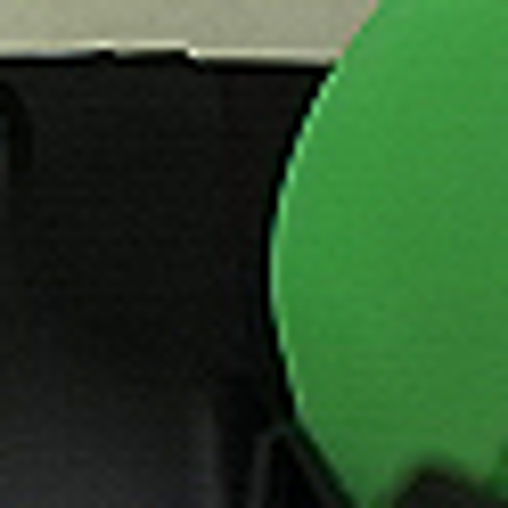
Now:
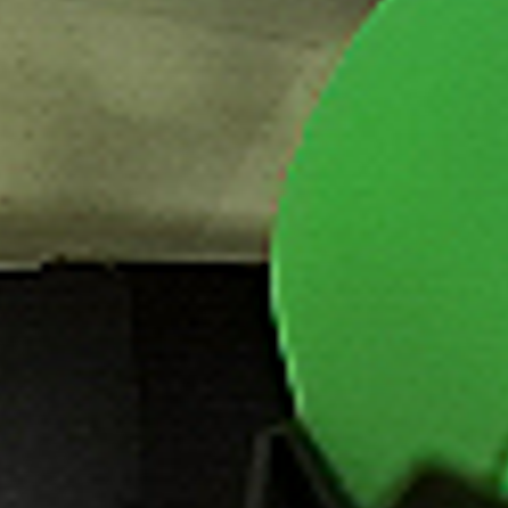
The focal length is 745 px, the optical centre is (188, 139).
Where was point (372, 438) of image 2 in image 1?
on the gripper
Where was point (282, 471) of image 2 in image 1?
on the gripper
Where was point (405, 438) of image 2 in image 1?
on the gripper
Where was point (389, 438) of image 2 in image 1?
on the gripper
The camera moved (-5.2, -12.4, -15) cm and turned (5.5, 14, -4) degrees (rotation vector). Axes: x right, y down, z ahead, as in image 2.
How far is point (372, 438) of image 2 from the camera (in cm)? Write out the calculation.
Match in image 1: it moves with the camera, so can't triangulate
Depth ≈ 10.2 cm
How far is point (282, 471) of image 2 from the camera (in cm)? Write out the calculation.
Match in image 1: it moves with the camera, so can't triangulate
Depth ≈ 11.1 cm
